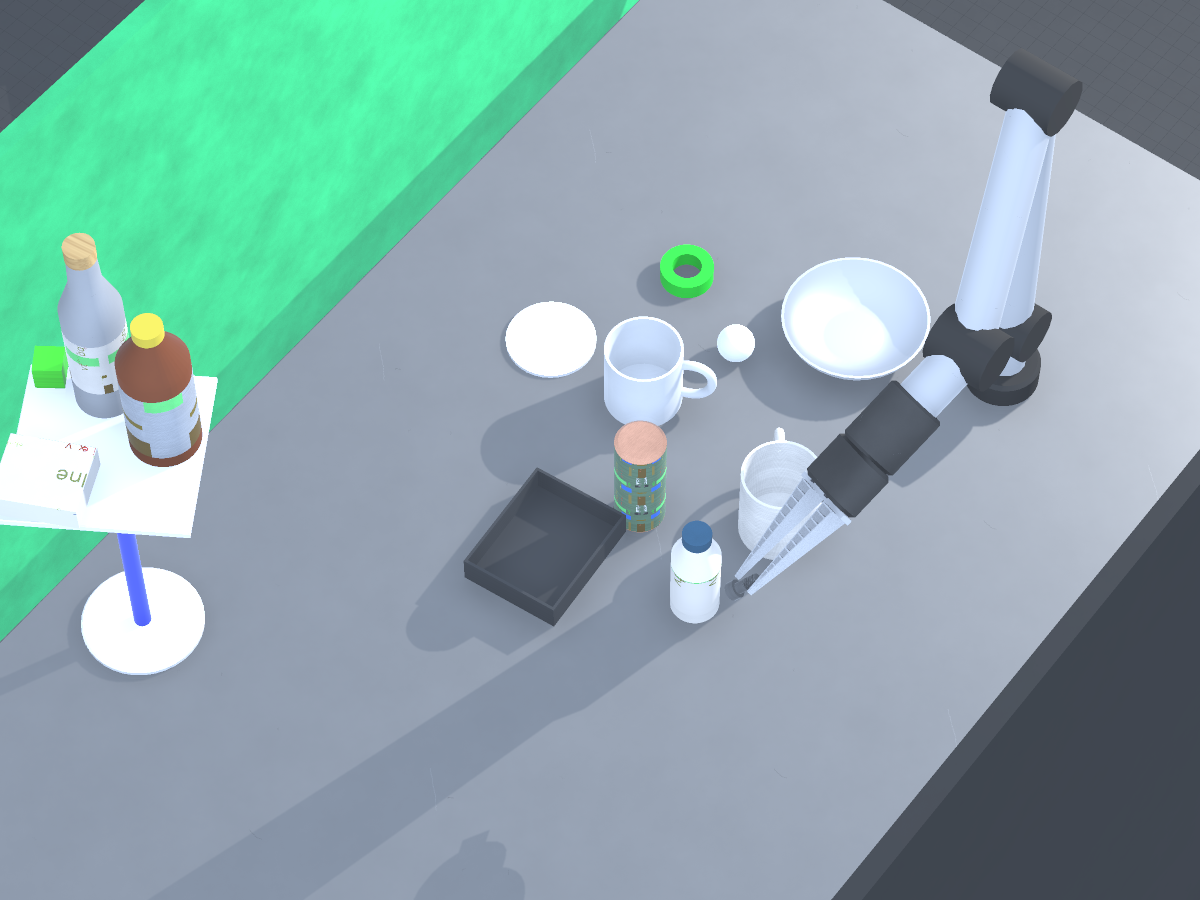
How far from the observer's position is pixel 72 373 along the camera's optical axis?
11.578 feet

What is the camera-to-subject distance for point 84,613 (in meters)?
3.811

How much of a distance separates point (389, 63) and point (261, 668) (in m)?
0.691

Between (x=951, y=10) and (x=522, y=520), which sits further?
(x=951, y=10)

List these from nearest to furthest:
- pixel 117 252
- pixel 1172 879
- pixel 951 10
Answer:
pixel 117 252 < pixel 1172 879 < pixel 951 10

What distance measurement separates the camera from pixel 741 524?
12.626ft

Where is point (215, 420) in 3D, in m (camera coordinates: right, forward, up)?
(-0.422, 4.147, 0.032)

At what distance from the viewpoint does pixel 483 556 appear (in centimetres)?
385.4

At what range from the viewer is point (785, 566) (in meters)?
3.601

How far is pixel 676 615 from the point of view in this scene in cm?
381.6

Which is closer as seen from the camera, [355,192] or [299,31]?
[299,31]

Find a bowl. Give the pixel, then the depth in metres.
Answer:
(855,318), 4.019 metres

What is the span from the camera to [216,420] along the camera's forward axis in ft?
13.612

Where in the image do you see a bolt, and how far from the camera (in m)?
(739, 587), 3.620 m

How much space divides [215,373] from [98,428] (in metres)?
0.531

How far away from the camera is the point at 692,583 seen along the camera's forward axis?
147.64 inches

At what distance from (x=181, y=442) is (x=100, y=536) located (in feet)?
1.899

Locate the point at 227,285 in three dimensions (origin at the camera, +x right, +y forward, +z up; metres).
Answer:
(-0.395, 4.000, 0.174)

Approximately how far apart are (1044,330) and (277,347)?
2.829ft
